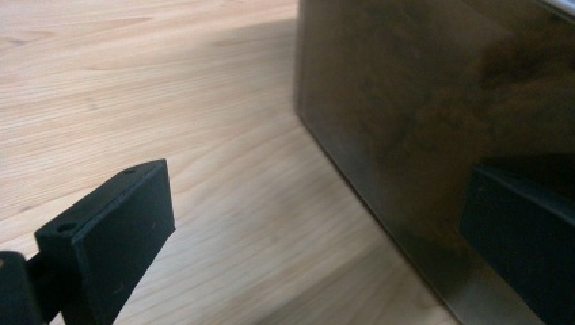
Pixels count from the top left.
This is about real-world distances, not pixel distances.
The estimated distance from the spot at (124, 233) to the spot at (316, 199) is 11.4 centimeters.
Between the spot at (124, 233) and the spot at (270, 123), the more distant from the lens is the spot at (270, 123).
The distance from the camera to the spot at (491, 187) is 7.6 centimeters.
The spot at (57, 83) lies at roughly 19.4 centimeters from the camera.
The distance from the camera to the spot at (316, 199) is 16.7 centimeters.
